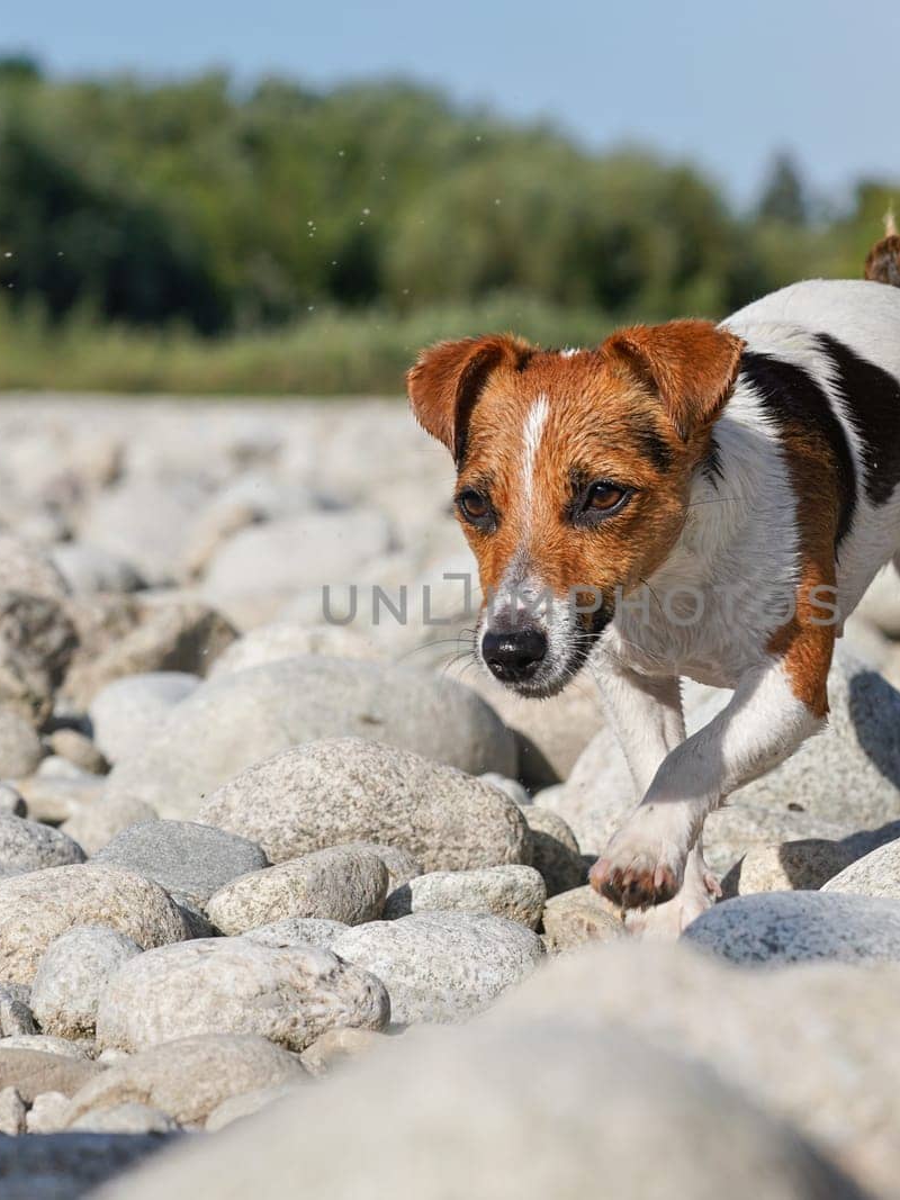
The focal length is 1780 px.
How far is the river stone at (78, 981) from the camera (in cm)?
392.8
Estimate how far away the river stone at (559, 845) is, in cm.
538.3
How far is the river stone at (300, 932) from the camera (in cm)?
417.2
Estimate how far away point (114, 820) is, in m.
5.746
